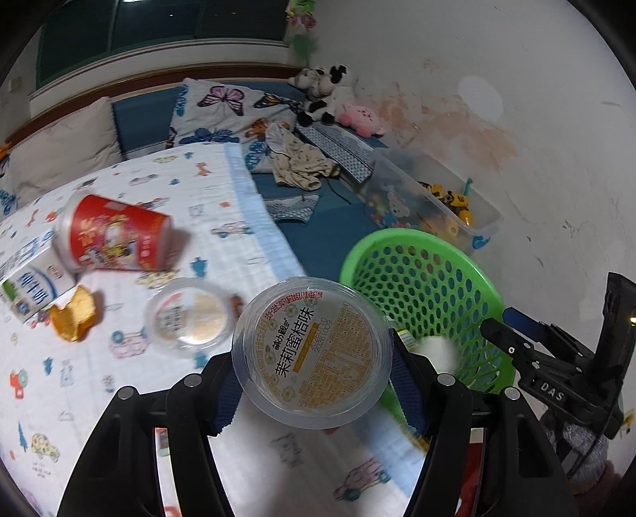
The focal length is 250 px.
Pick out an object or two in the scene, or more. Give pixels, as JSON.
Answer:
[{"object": "clear jelly cup", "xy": [311, 351]}]

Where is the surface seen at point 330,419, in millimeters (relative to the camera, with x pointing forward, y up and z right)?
(94, -66, 6)

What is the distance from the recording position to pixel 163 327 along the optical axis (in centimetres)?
15.3

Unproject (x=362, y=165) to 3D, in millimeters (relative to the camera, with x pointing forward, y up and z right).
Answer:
(869, 402, 174)

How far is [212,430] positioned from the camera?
0.060 meters

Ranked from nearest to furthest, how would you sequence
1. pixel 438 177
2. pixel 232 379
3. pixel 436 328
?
pixel 232 379 < pixel 436 328 < pixel 438 177

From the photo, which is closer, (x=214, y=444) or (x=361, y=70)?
(x=214, y=444)

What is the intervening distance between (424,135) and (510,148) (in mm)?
373

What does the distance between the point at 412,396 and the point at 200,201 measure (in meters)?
0.325

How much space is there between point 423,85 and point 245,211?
95.1 centimetres

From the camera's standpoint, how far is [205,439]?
51 millimetres

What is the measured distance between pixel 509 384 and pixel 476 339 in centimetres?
11.2

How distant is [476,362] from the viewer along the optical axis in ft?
0.959

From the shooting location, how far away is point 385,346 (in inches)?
4.19

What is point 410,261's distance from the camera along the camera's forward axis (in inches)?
13.94

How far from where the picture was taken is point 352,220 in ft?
2.753

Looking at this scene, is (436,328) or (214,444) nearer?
(214,444)

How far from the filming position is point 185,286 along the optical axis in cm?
14.8
